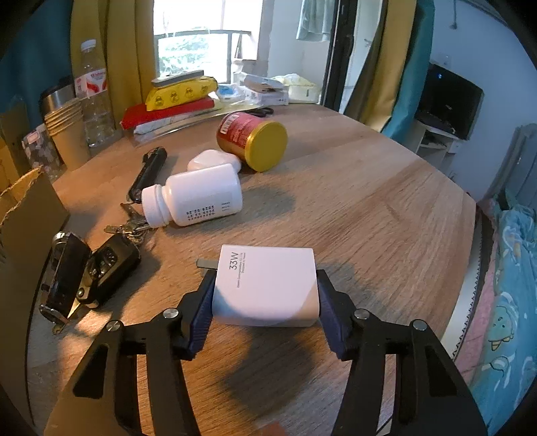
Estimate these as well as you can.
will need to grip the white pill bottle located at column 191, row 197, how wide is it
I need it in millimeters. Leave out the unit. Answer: 40
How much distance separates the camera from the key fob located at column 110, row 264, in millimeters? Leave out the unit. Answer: 117
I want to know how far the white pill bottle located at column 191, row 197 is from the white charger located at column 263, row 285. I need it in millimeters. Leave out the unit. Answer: 82
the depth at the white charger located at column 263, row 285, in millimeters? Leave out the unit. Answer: 106
